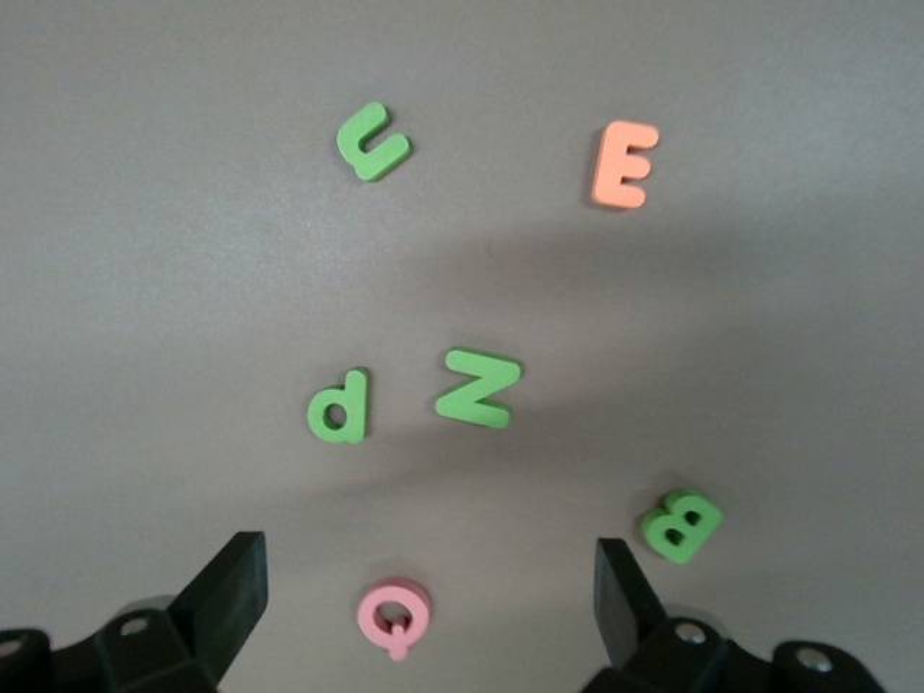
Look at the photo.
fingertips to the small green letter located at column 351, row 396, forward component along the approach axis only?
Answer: 0.076 meters
